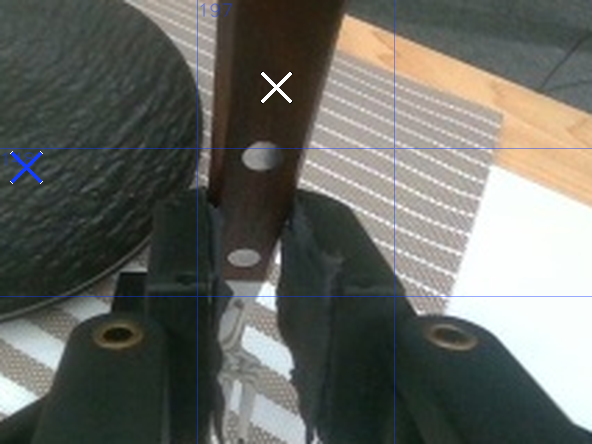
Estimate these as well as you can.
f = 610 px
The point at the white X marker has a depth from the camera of 7.0 cm.
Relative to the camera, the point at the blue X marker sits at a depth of 25.3 cm.
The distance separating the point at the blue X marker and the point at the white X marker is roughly 21.7 cm.
